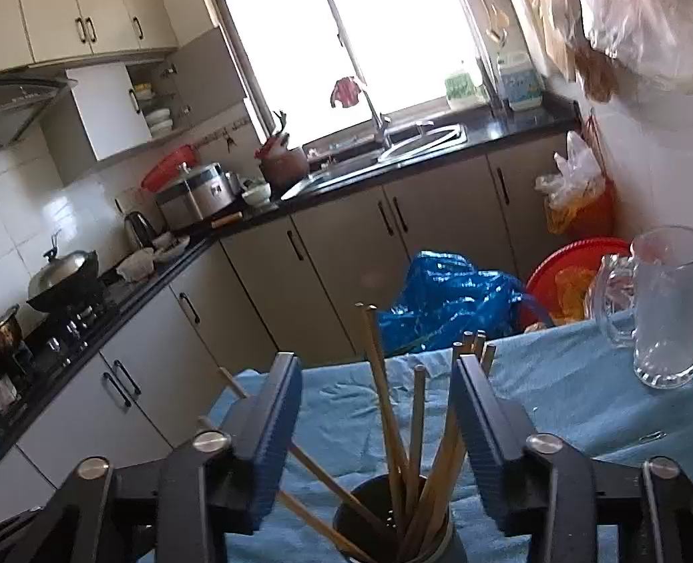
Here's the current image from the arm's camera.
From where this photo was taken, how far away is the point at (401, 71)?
Roughly 1.71 meters.
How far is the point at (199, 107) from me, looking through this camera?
Roughly 1.92 meters.
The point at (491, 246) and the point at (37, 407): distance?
Roughly 1.48 meters.
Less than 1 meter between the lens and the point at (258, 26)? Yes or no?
No.
